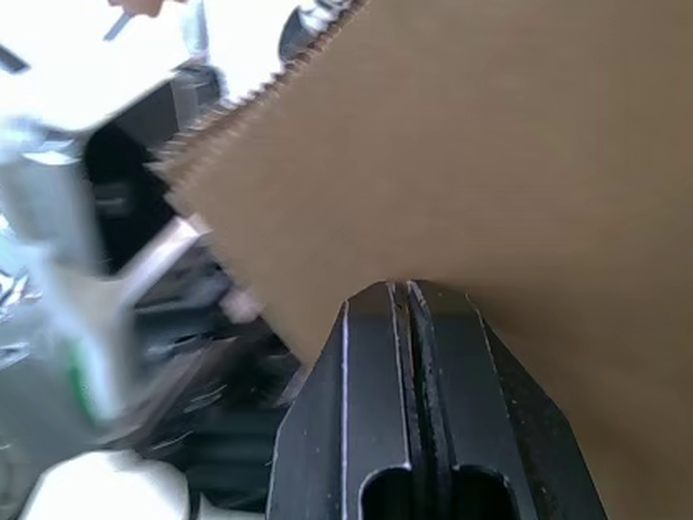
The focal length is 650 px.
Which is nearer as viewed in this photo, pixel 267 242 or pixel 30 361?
pixel 267 242

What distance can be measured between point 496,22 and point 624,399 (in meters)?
0.06

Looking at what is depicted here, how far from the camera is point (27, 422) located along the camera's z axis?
20.5 cm

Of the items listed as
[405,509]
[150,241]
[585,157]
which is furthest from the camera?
[150,241]

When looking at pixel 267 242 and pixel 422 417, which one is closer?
pixel 422 417

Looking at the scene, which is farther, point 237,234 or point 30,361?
point 30,361

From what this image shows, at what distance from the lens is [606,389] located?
0.308ft

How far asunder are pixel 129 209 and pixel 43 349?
0.08 meters

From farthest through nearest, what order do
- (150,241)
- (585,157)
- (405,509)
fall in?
(150,241)
(585,157)
(405,509)

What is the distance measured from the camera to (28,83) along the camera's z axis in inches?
5.29

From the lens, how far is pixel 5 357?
7.85 inches

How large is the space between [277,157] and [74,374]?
0.437 ft

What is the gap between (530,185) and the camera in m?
0.09

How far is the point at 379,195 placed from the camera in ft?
0.32

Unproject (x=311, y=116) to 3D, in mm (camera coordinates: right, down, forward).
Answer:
(-5, -22, 98)

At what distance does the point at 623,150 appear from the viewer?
0.08 metres

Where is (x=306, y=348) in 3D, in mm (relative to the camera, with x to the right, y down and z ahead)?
(-7, 15, 115)

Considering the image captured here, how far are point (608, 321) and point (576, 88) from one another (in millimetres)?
32

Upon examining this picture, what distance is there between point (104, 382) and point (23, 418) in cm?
6.9

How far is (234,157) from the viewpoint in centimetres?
10.7

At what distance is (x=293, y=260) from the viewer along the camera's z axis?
0.11 metres

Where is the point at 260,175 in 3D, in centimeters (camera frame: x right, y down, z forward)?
(-1.4, -1.4, 10.5)
